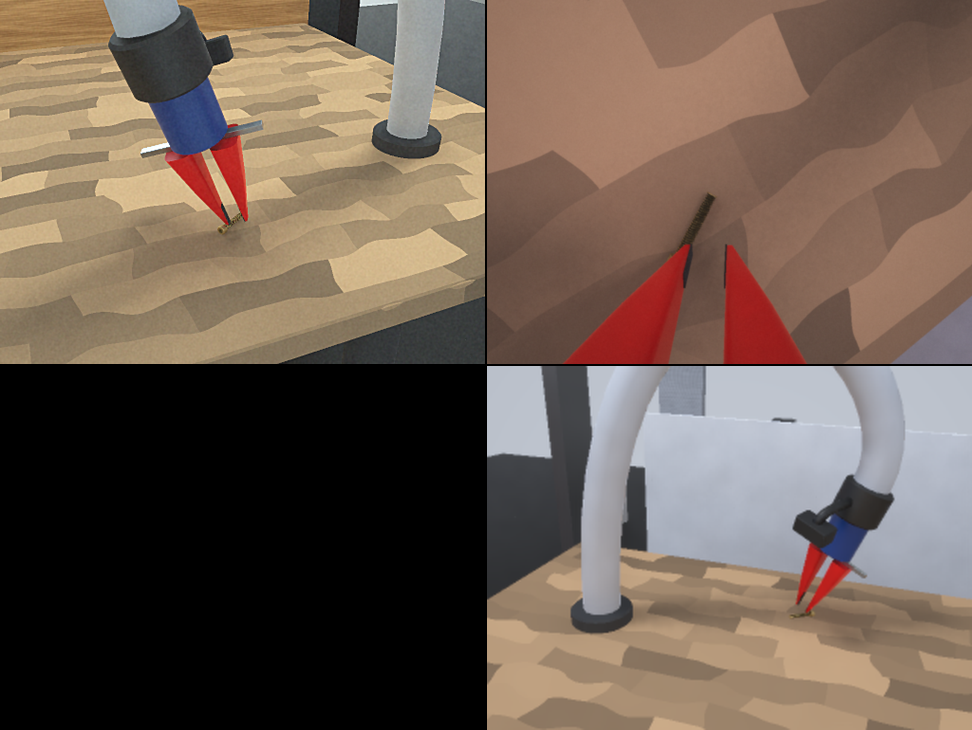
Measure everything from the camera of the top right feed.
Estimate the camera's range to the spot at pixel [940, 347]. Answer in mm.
555 mm

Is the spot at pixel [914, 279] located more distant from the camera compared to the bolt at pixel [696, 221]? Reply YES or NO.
YES

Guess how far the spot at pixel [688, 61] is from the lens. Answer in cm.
14.9 cm

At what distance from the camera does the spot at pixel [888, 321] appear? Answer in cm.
20.8 cm

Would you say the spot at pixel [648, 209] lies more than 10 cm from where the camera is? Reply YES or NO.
YES

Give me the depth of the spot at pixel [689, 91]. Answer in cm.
15.1 cm

